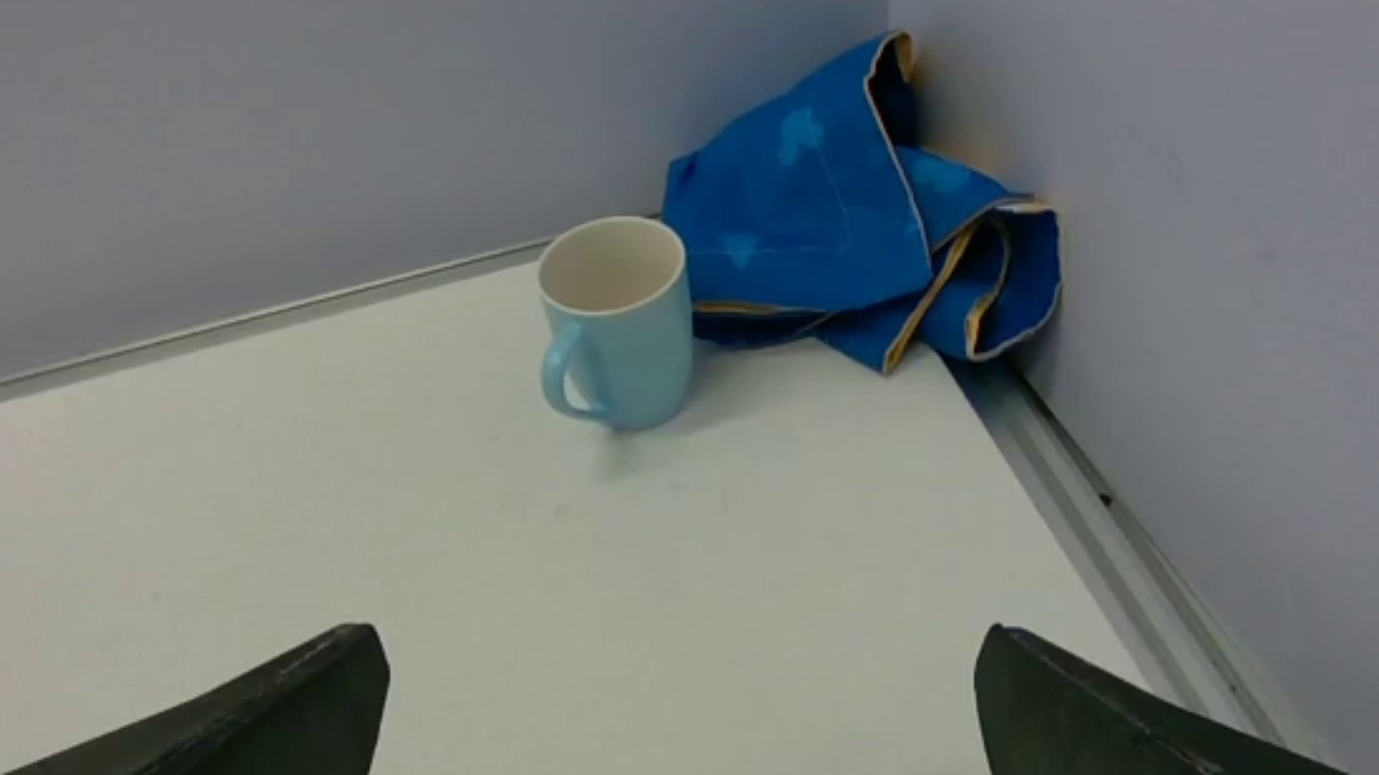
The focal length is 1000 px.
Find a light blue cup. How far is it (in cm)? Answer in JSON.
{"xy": [612, 278], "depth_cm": 54.5}
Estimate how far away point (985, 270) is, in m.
0.580
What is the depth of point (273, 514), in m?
0.578
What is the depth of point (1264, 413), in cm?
42.8
